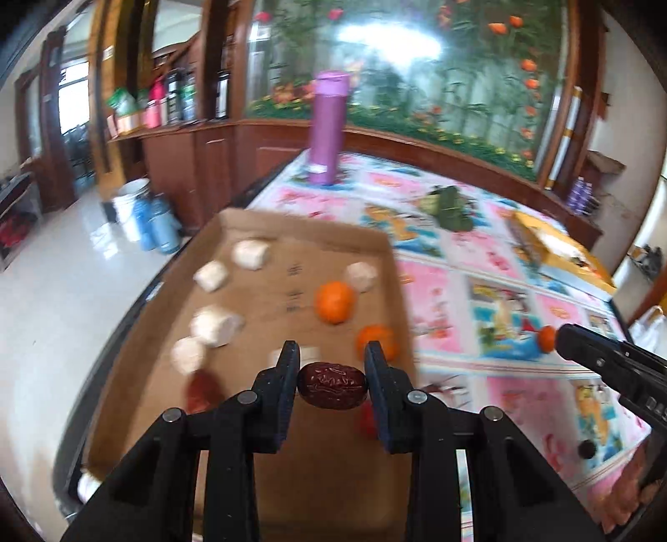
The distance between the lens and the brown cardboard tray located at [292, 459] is 13.8 cm.
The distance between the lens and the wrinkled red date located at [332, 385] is 10.0 cm.
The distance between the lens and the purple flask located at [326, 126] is 38.3 cm.
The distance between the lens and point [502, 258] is 36.0 cm.
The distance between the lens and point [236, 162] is 129.2 cm.
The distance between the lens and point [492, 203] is 51.2 cm.
